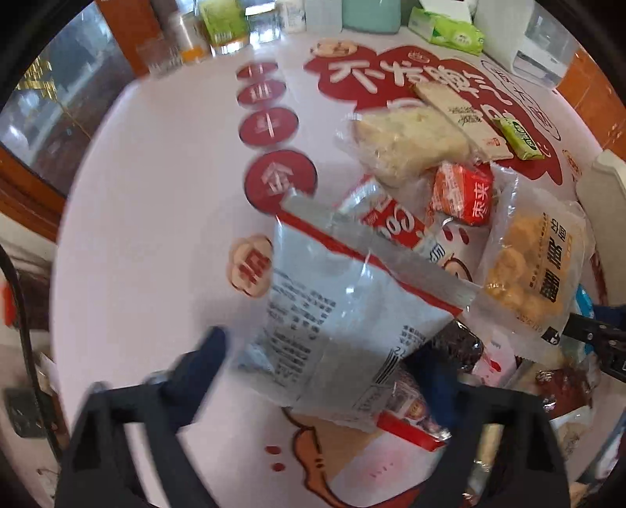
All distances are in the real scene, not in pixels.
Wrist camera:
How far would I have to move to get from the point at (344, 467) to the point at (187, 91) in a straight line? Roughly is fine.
420 mm

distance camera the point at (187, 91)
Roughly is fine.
225 mm

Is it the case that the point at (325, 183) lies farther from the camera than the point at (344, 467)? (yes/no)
yes

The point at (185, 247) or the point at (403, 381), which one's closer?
the point at (403, 381)

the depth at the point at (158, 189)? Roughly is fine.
178 mm

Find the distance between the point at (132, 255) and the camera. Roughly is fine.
161 mm

